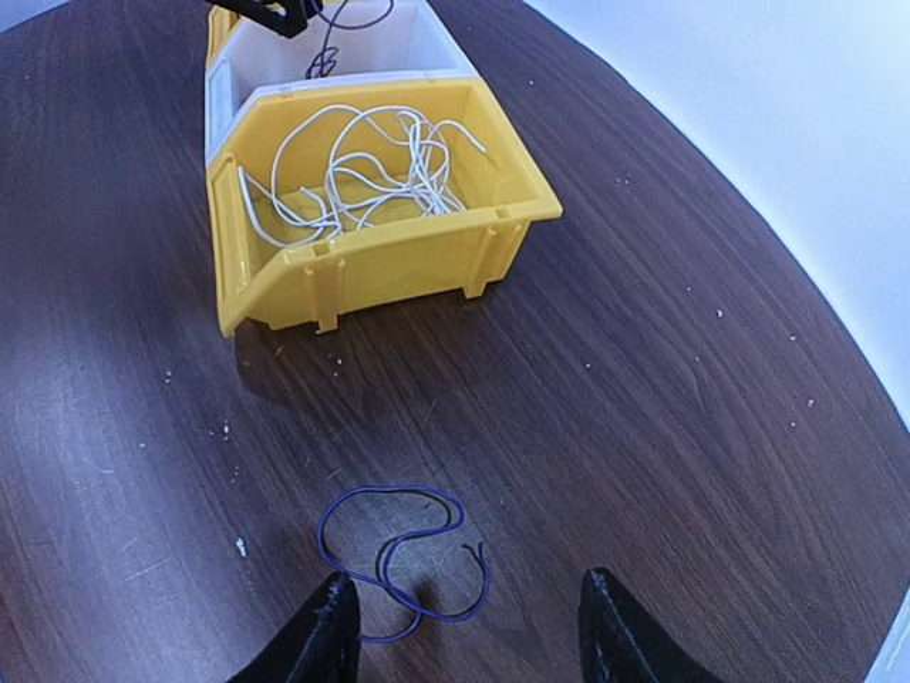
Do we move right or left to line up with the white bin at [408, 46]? left
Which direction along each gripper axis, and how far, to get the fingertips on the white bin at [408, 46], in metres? left by 0.047 metres / up by 0.170 metres / forward by 0.357 metres
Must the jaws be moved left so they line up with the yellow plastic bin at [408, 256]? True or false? true
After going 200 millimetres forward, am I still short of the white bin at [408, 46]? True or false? true
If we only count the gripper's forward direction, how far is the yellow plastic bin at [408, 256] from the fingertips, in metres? 0.164 metres
